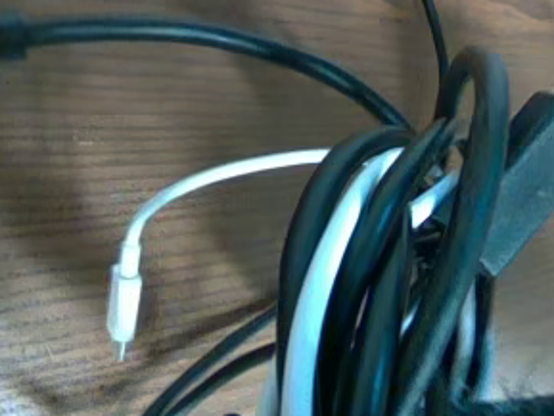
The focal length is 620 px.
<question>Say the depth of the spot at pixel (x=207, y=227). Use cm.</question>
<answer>21.3 centimetres</answer>
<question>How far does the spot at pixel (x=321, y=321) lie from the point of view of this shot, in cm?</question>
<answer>7.5 centimetres</answer>
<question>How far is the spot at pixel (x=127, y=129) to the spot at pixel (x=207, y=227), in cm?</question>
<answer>4.3 centimetres</answer>
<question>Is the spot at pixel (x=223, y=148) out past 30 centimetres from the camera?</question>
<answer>no</answer>
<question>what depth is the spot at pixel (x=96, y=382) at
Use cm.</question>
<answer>18.8 centimetres</answer>
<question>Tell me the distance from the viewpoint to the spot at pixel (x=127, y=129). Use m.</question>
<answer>0.193 metres</answer>
